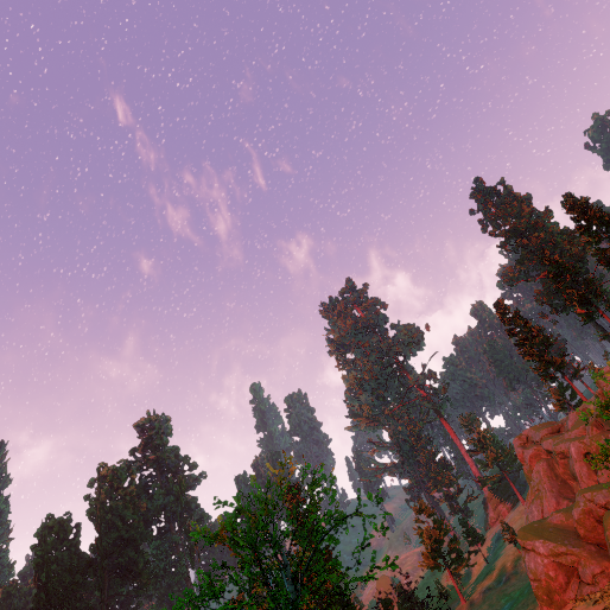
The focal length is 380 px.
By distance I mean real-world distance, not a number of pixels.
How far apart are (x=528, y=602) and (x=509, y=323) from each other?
3074 centimetres

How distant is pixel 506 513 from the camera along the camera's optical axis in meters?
64.7

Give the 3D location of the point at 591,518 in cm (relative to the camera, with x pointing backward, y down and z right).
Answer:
(-2695, 1619, 2182)

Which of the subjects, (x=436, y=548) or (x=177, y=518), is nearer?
(x=436, y=548)

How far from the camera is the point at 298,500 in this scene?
5688cm

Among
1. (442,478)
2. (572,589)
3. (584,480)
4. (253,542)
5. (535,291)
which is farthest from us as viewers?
(442,478)

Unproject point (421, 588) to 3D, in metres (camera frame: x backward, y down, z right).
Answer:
(-64.87, 49.95, 20.81)

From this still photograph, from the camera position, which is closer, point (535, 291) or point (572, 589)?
point (572, 589)

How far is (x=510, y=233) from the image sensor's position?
6319 centimetres

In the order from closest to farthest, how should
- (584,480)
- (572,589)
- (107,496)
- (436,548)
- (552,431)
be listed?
(572,589) → (584,480) → (552,431) → (436,548) → (107,496)

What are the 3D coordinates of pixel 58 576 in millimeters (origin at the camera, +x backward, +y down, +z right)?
(-66658, 45498, -40892)

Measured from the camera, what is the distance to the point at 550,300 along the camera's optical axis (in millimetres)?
60729

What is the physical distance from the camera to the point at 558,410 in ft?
175

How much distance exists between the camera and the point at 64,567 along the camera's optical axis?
221 feet

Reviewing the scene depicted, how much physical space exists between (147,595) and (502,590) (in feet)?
235

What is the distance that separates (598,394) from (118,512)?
80145 mm

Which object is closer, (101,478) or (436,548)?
(436,548)

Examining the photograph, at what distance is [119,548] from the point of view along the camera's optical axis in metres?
70.3

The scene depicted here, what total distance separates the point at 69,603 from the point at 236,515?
58.3 metres

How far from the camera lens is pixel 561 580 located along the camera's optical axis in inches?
1059

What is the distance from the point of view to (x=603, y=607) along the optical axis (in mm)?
22731

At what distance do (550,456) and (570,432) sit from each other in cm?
539

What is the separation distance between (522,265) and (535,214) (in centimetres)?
887
